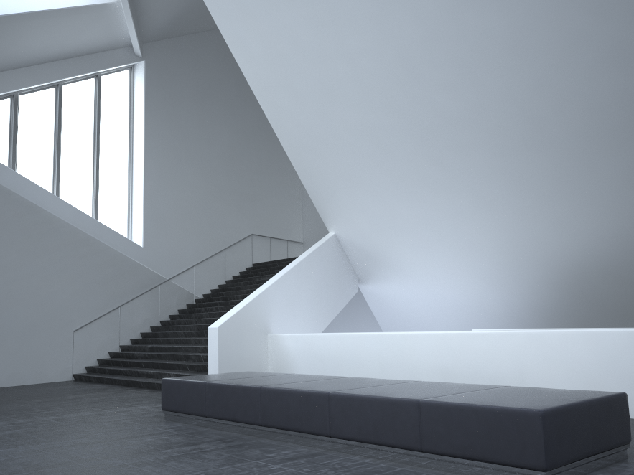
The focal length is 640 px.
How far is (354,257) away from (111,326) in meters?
7.05

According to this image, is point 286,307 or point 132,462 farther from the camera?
point 286,307

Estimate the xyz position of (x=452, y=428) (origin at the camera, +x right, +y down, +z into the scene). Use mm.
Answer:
(1110, 1559, 5181)

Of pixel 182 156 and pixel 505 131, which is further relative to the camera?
pixel 182 156

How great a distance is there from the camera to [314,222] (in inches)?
1021

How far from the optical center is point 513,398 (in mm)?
5373

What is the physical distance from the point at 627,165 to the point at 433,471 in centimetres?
608

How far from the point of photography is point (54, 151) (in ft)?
57.6

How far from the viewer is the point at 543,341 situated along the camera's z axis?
8655 mm

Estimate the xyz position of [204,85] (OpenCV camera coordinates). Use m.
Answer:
(-3.88, -5.26, 22.16)

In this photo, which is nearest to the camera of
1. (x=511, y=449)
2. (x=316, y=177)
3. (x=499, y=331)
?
(x=511, y=449)

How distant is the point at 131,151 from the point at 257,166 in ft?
18.6

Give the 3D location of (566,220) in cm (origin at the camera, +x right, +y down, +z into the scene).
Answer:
(432, -29, 1095)

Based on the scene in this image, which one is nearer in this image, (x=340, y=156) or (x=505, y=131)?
(x=505, y=131)

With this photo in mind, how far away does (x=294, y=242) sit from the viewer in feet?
84.7

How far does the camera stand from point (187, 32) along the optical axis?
21.5 metres

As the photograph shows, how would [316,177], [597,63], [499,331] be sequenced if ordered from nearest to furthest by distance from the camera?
[597,63] < [499,331] < [316,177]

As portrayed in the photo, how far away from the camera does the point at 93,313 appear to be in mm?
17417

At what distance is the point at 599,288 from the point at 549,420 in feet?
26.4

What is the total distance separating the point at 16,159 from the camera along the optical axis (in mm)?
16631

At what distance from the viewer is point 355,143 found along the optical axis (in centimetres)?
1318

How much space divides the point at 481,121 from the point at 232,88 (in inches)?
580

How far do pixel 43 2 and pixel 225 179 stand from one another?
8.89 m
